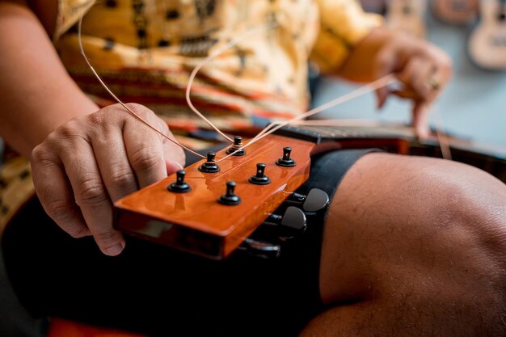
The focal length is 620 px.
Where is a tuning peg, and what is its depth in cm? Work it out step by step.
Location: (260, 249)
Edge pixels: (240, 245), (280, 252)
Size in the image = √((280 − 240)² + (252 − 245)²) = 41 px
True size ≈ 2.7 cm
Distance from the camera = focal length × true size / size in the image = 620 × 2.7 / 41 = 40.8 cm
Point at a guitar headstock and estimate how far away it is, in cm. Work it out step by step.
Location: (205, 204)
Edge pixels: (126, 233), (309, 163)
Size in the image = √((309 − 126)² + (233 − 163)²) = 196 px
True size ≈ 13.3 cm
Distance from the camera = focal length × true size / size in the image = 620 × 13.3 / 196 = 42.1 cm
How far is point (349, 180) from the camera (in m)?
0.526
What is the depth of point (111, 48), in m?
0.621
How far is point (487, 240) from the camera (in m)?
0.471
